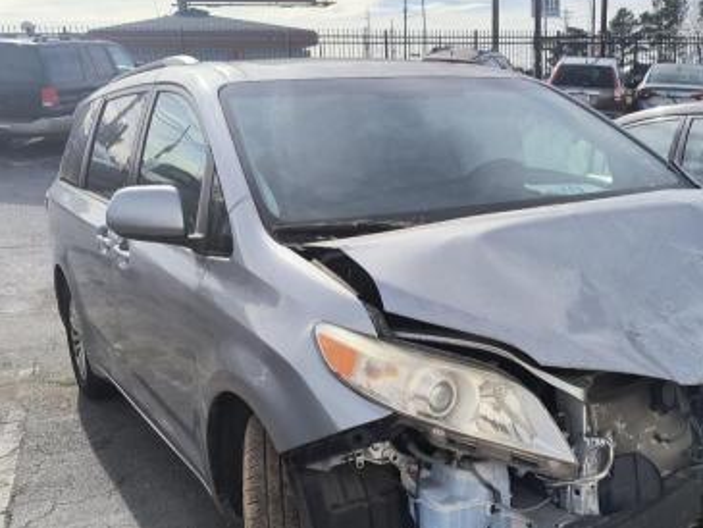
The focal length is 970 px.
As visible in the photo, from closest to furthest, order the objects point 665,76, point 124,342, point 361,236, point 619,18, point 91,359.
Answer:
point 361,236
point 124,342
point 91,359
point 665,76
point 619,18

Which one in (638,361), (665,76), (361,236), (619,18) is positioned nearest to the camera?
(638,361)

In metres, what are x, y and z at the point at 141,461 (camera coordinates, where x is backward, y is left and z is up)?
(-4.74, 1.01, -0.95)

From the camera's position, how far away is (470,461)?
2.39 metres

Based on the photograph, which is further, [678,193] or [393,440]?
[678,193]

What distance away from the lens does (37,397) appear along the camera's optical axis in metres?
5.79

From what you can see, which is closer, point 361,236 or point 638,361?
point 638,361

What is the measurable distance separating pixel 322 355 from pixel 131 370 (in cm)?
197

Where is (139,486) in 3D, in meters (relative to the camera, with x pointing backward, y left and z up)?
(-4.46, 0.96, -1.01)

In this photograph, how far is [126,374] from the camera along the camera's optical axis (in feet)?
14.3

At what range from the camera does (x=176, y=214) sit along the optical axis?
3152mm

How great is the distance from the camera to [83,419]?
17.7 feet

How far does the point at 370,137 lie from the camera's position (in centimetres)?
348

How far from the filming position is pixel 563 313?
8.11ft

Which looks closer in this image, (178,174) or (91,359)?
(178,174)

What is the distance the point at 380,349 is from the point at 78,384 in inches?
155

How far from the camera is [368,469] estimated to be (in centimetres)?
248

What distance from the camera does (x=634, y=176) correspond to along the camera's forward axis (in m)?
3.72

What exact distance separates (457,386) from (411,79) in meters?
1.86

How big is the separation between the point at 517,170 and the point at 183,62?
61.7 inches

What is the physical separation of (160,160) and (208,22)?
50.6 m

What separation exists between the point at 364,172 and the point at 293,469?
1171mm

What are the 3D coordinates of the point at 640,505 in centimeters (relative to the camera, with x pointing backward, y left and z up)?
(-241, -74, -62)
